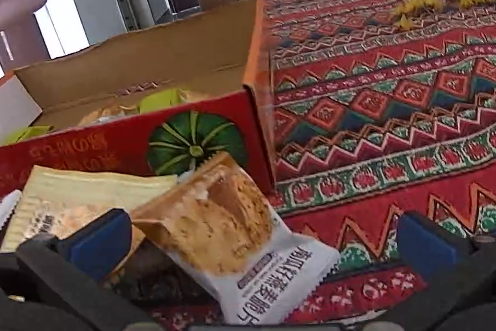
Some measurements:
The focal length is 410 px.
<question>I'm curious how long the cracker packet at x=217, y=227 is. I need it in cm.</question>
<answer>7.5 centimeters</answer>
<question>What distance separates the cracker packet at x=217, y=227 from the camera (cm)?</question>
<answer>17.0 centimeters</answer>
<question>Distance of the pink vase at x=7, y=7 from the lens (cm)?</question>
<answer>51.6 centimeters</answer>
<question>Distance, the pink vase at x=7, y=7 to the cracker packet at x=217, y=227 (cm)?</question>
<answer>55.3 centimeters</answer>
